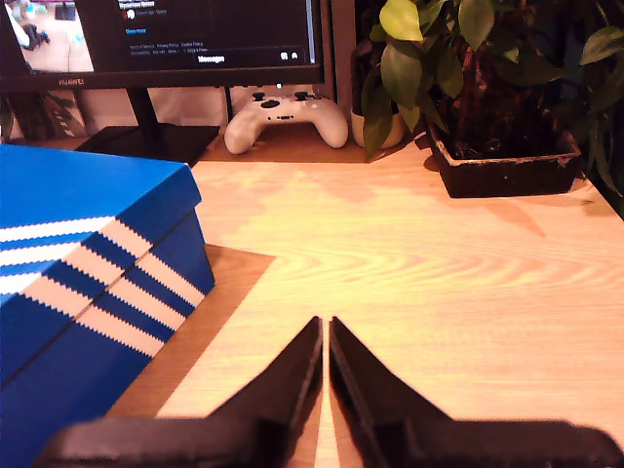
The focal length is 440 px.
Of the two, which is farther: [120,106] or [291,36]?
[120,106]

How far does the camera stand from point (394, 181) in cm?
49.0

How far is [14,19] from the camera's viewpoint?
0.46 metres

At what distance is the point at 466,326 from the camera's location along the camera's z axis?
315mm

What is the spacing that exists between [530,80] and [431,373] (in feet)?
0.93

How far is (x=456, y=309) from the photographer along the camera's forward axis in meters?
0.33

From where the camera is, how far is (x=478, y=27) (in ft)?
1.13

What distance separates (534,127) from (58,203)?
46.4 cm

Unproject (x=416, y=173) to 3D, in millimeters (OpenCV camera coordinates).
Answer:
(112, -69, 503)

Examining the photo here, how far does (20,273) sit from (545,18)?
0.43 metres

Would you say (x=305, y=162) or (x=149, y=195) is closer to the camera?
(x=149, y=195)

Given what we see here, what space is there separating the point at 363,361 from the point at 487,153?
1.453ft

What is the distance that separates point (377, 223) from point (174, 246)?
7.82 inches

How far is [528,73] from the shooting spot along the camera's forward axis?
39.5 centimetres

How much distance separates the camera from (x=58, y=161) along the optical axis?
32.7 centimetres

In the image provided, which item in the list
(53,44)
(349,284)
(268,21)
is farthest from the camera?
(53,44)

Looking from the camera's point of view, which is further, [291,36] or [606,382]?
[291,36]

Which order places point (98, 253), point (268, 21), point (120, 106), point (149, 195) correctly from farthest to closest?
point (120, 106) > point (268, 21) > point (149, 195) > point (98, 253)

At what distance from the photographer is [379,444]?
0.07 metres

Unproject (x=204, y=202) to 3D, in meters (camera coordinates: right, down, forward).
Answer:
(-0.125, -0.035, 0.488)

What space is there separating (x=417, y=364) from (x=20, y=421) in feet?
0.73

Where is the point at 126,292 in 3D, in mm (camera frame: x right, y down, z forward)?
(-117, 36, 273)

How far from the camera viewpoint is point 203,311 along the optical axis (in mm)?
349
